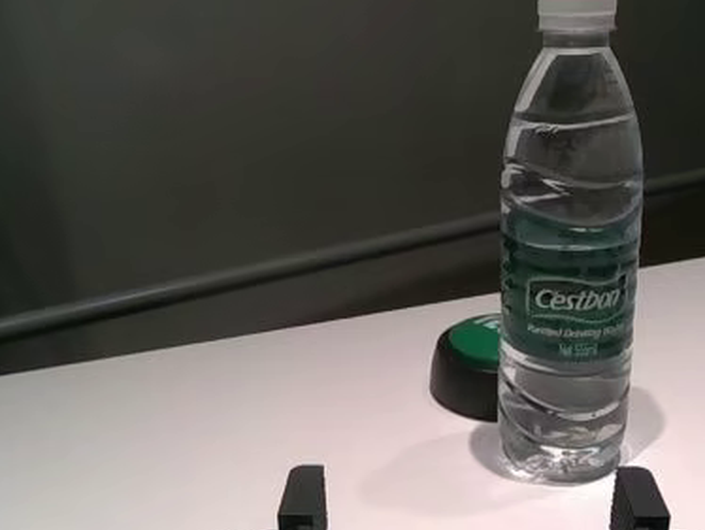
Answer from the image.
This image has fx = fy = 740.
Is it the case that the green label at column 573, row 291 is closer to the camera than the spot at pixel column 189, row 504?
Yes

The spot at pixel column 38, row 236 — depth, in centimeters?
~87.7 centimeters

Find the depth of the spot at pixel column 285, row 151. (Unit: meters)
~0.944 meters

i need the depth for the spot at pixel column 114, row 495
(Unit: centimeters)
~36.6 centimeters

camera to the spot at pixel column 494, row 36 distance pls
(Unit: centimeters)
~99.4 centimeters

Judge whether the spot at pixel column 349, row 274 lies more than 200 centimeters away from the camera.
No

